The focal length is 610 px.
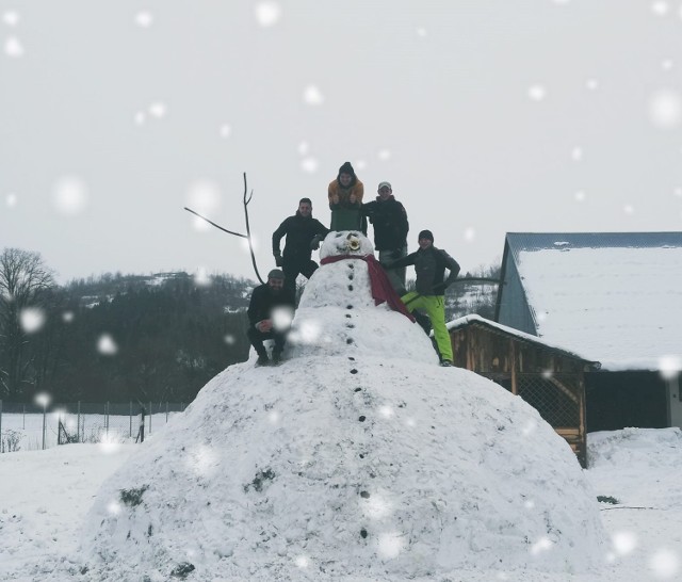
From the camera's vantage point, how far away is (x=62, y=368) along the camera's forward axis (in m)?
40.3

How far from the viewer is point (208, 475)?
4359 millimetres

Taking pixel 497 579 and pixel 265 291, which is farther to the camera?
pixel 265 291

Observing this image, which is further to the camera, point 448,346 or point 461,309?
point 461,309

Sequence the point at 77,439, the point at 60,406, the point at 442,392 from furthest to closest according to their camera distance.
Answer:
the point at 60,406 > the point at 77,439 > the point at 442,392

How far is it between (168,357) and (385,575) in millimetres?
40537

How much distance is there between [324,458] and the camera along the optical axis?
165 inches

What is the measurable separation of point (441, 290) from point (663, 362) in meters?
10.0

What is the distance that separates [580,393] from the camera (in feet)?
43.1

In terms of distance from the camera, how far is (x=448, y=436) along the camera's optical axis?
4469 mm

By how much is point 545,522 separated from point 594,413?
1151 centimetres

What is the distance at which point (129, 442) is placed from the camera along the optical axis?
1750cm

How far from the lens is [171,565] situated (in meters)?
3.90

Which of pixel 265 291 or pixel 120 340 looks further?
pixel 120 340

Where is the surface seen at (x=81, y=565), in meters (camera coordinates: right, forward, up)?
(-1.84, 4.32, -1.95)

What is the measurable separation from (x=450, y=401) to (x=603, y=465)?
366 inches

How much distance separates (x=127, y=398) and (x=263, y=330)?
34382 millimetres

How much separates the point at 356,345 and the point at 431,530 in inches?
65.5

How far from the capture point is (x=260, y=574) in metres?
3.77

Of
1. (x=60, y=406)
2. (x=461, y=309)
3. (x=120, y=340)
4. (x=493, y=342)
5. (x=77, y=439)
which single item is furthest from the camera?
(x=461, y=309)

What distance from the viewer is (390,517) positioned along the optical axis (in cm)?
395

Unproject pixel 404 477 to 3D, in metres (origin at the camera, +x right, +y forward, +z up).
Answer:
(0.43, 4.13, -1.26)

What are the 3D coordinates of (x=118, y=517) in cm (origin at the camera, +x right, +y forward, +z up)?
(-163, 446, -166)
